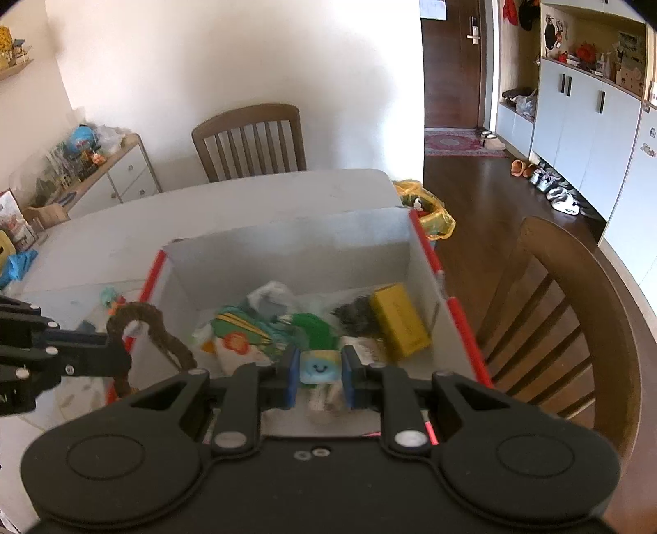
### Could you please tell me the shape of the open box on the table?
Rectangular

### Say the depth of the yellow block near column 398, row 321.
Around 28.6 cm.

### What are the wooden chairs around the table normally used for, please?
They are normally used for sitting on.

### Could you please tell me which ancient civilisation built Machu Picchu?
Machu Picchu was built by the Inca civilisation.

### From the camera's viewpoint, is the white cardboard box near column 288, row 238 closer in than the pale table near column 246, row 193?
Yep.

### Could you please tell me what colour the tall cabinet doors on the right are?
The cabinet doors are white.

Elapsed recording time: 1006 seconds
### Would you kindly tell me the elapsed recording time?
1006 seconds

